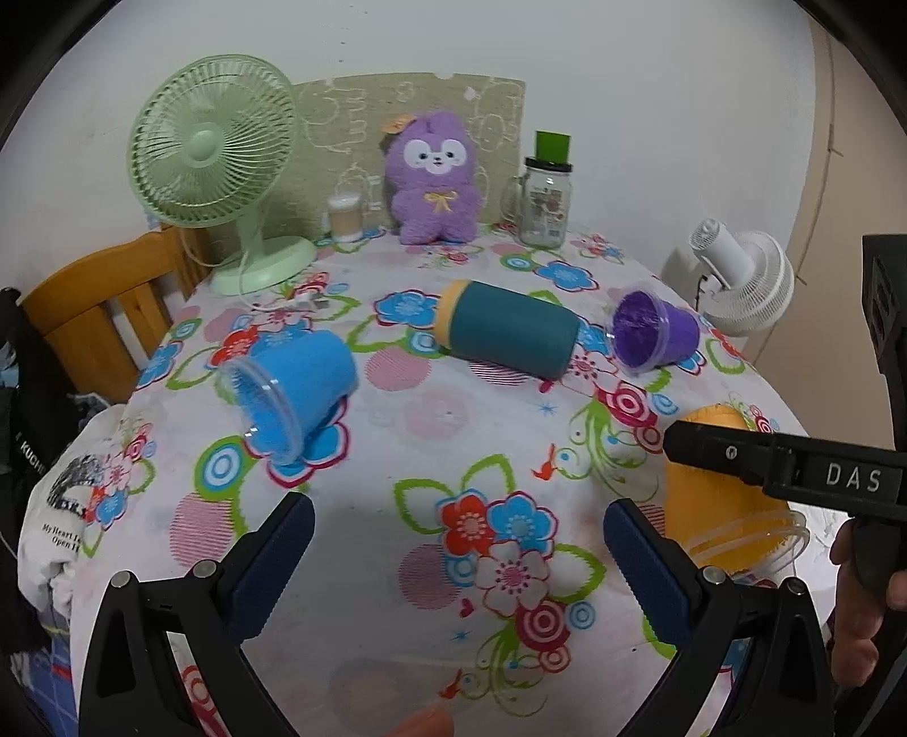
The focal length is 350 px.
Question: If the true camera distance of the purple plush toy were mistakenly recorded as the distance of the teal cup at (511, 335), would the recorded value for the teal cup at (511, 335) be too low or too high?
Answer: too high

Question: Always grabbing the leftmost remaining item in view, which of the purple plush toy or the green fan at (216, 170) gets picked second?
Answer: the purple plush toy

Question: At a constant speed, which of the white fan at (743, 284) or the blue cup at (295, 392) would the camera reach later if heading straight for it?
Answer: the white fan

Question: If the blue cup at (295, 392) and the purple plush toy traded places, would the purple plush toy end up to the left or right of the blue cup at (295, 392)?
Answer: left

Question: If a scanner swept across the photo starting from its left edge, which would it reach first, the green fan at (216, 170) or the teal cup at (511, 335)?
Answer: the green fan

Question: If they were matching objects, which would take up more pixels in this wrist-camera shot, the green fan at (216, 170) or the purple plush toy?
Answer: the green fan

